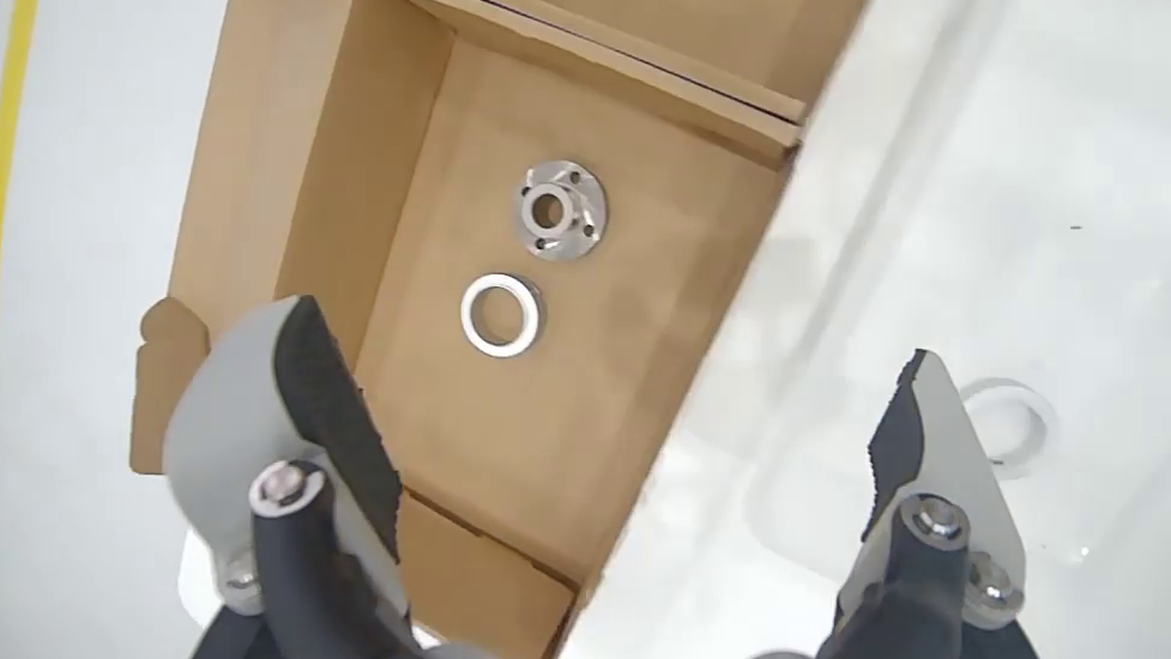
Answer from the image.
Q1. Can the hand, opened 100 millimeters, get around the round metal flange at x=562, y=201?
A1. yes

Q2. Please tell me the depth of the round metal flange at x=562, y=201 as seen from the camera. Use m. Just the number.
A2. 0.305

